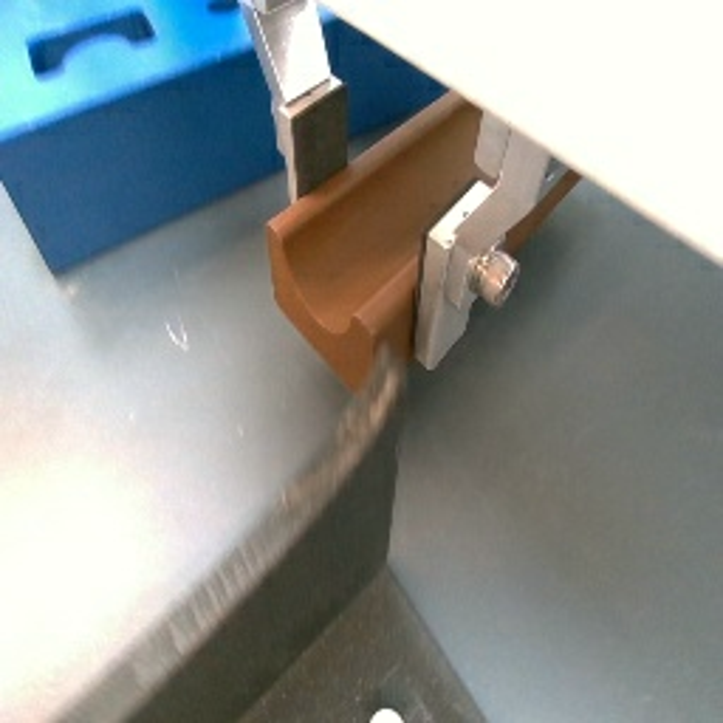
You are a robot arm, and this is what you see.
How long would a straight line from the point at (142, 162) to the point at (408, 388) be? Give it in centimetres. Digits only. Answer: 13.5
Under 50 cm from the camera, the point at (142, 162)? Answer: yep
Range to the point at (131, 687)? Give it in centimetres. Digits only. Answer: 7.0
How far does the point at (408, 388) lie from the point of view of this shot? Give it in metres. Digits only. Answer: 0.165
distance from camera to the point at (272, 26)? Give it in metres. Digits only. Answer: 0.119
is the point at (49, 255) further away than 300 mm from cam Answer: nope
